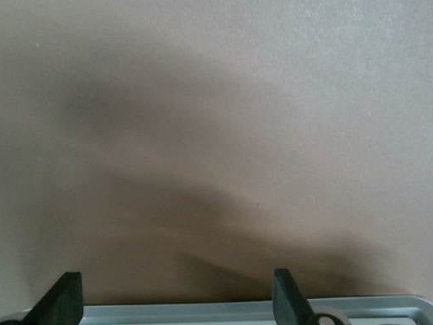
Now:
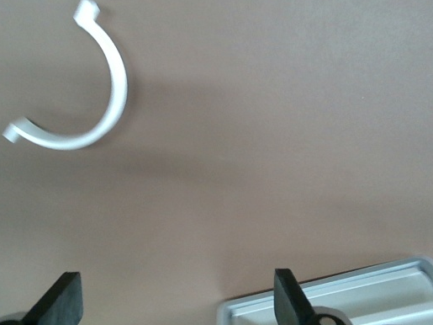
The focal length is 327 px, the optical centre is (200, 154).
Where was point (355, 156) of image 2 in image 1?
[353, 39]
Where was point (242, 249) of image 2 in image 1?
[70, 204]
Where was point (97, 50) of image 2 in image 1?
out of view
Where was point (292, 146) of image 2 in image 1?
out of view
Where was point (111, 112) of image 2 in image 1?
out of view
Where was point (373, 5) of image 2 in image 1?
out of view
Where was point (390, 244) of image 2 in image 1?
[370, 262]
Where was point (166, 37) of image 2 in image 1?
out of view
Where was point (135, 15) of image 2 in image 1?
out of view
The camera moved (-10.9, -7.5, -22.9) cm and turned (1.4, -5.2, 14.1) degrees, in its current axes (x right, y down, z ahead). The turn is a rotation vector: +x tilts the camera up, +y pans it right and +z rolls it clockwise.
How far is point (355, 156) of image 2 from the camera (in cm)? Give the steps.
Match in image 1: (353, 39)
Lens distortion: small
Without the rotation = (353, 39) rotated by (-1.4, 5.2, -14.1) degrees = (355, 5)
Disparity in y = 5 - 156 = -151 px
Pixels from centre = 5 - 154 = -149 px
Depth = (focal length * move down - pixels from centre * move ahead) / disparity = (327 * (-7.5) - (-149) * (-22.9)) / (-151) = (-2452.5 - 3412.1) / (-151) = -5864.6 / (-151) = 38.8 cm
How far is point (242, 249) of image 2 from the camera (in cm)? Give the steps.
Match in image 1: (70, 204)
Lens distortion: small
Without the rotation = (70, 204) rotated by (-1.4, 5.2, -14.1) degrees = (119, 236)
Disparity in x = 119 - 242 = -123 px
Pixels from centre = 119 - 200 = -81 px
Depth = (focal length * move right - pixels from centre * move ahead) / disparity = (327 * (-10.9) - (-81) * (-22.9)) / (-123) = (-3564.3 - 1854.9) / (-123) = -5419.2 / (-123) = 44.1 cm
